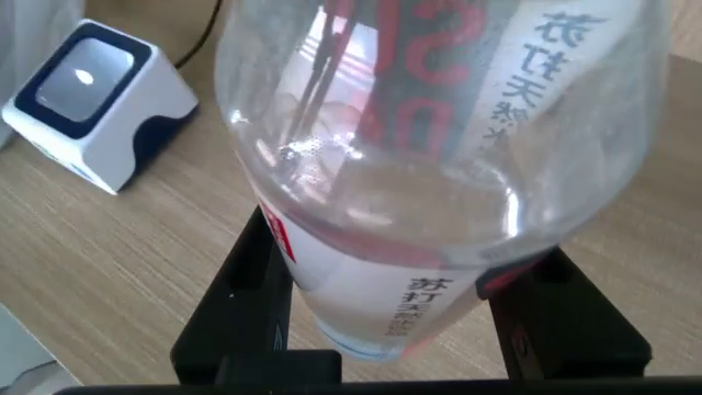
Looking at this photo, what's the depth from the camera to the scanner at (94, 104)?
approximately 274 millimeters

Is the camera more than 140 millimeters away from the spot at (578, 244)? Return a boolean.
true

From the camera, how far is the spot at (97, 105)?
approximately 274 millimeters

